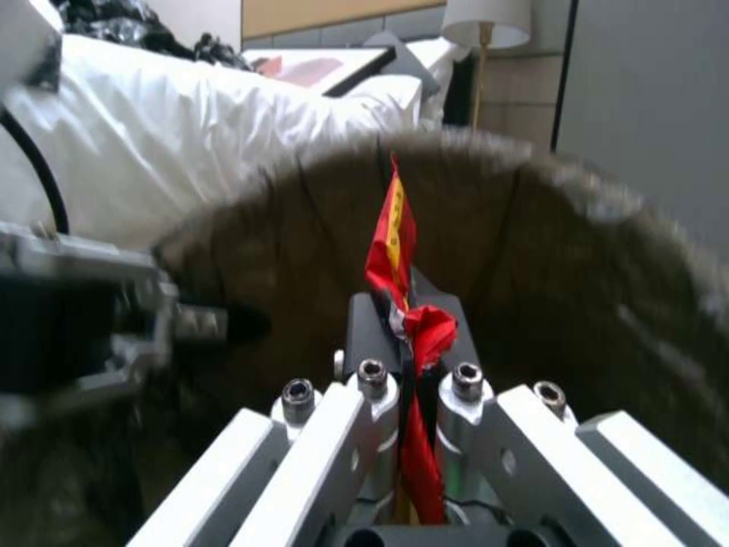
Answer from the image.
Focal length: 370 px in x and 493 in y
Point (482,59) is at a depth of 134 cm.
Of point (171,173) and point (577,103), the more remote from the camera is point (577,103).
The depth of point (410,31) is 169 cm.
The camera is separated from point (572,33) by 127 cm.
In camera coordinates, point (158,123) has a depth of 68 cm.
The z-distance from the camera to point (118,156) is 64 cm.
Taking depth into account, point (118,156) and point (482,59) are 119 cm apart.
